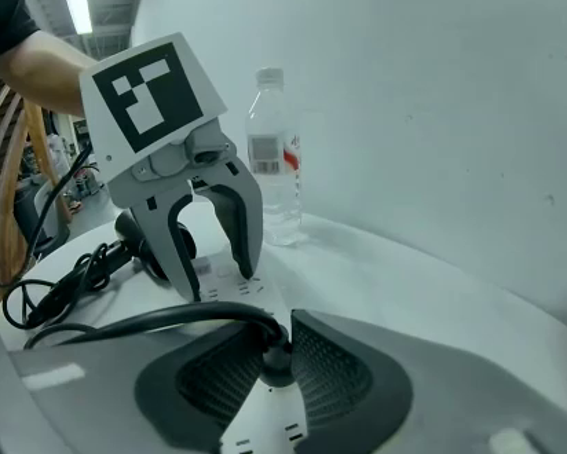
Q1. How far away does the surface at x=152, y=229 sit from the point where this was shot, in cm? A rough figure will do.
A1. 14 centimeters

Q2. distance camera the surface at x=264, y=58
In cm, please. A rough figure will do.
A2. 34 centimeters

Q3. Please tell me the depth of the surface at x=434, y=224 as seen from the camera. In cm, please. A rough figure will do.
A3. 24 centimeters

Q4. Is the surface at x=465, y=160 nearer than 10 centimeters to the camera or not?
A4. no

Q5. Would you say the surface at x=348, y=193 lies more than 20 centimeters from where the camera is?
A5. yes

